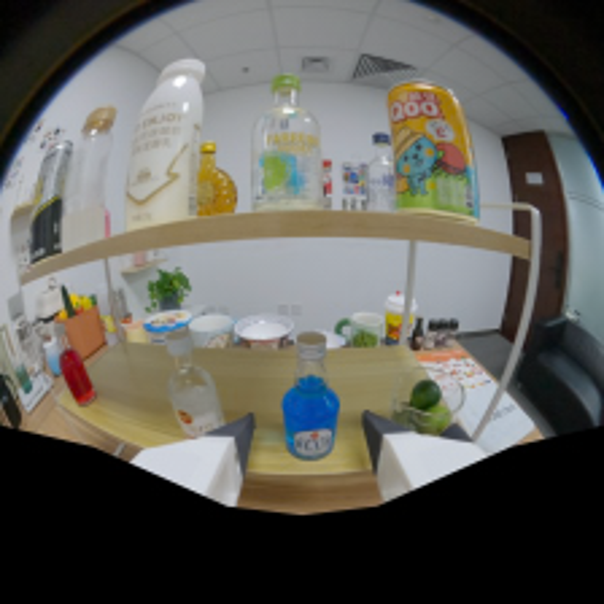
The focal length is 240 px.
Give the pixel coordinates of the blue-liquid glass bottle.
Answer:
[311,405]

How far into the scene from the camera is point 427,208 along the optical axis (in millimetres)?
101

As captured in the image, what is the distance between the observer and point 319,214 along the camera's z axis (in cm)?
8.5

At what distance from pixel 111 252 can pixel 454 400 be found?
0.249 meters

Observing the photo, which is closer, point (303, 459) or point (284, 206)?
point (284, 206)

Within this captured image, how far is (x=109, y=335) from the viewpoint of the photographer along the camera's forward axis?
1.884 feet

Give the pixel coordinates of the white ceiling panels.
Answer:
(270, 33)

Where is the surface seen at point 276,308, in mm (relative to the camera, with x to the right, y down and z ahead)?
(-227, 45, 2067)

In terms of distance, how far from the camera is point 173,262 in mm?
1808

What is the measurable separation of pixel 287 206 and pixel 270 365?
0.729ft

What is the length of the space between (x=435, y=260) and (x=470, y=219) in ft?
7.219

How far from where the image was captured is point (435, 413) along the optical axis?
135mm

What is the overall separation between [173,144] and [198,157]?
30 mm

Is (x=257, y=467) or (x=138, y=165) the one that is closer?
(x=138, y=165)

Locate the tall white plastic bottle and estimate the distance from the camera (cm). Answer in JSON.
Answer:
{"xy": [165, 141], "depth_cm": 9.5}

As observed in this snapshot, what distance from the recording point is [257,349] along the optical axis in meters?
0.327

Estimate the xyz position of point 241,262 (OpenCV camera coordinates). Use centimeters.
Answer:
(-51.6, -34.6, 193.6)

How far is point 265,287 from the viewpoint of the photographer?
6.577 ft

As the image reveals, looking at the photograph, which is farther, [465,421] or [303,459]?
[465,421]

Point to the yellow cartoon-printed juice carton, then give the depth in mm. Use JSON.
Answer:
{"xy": [432, 149], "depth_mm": 87}

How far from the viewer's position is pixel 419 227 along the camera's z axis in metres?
0.086
